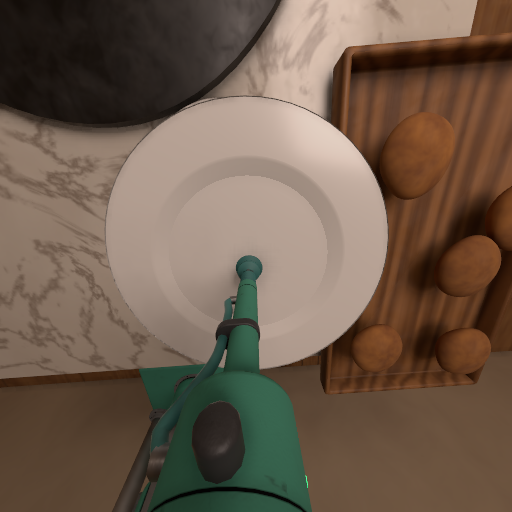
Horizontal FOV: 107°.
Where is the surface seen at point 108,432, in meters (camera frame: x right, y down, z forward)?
(-1.089, 1.303, 1.374)

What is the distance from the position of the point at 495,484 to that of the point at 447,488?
0.26 m

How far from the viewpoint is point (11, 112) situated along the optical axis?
36.4 centimetres

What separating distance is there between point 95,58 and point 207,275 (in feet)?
1.39

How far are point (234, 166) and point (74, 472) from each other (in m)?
2.10

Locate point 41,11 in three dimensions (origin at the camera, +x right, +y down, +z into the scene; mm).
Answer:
(-340, -388, 295)

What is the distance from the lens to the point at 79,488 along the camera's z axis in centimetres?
111.1

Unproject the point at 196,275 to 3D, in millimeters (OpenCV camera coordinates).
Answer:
(-73, 24, 230)

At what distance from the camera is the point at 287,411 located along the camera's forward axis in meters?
0.06

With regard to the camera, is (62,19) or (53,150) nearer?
(62,19)

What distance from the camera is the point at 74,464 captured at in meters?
1.22

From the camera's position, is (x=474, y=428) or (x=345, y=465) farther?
(x=474, y=428)

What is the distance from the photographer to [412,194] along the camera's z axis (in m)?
0.33

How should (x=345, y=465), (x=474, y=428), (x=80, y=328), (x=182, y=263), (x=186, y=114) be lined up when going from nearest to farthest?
(x=186, y=114) < (x=182, y=263) < (x=80, y=328) < (x=345, y=465) < (x=474, y=428)

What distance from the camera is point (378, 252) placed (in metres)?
0.21

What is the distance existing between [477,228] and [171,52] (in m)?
0.74

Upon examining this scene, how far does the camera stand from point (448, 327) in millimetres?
533

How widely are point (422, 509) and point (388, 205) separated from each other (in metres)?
1.59

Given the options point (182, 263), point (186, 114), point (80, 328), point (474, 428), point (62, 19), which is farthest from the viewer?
point (474, 428)

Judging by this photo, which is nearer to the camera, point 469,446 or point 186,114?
point 186,114

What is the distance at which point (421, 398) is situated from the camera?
1431 mm

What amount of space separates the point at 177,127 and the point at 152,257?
0.14 meters

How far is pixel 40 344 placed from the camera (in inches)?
21.18
